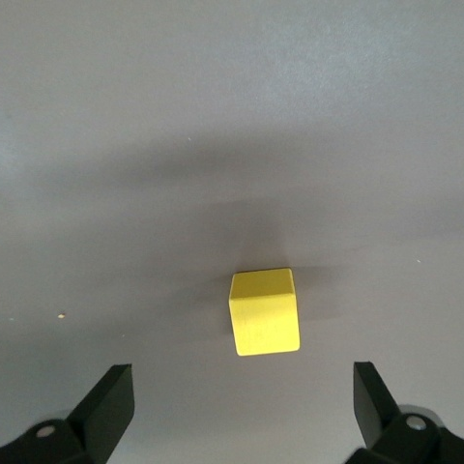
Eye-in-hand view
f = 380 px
the yellow block - width (centimetres): 4.8
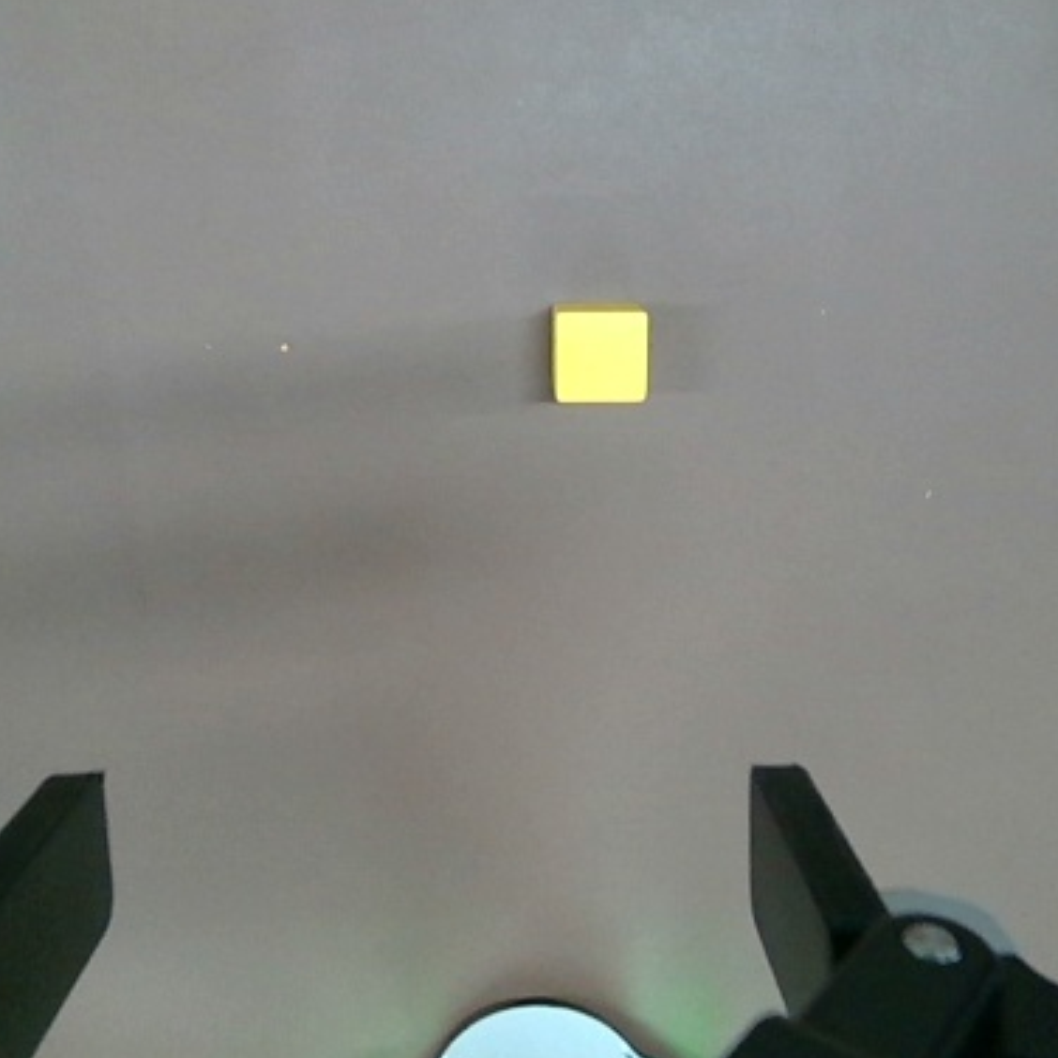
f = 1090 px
the small yellow cube - width (centimetres): 5.2
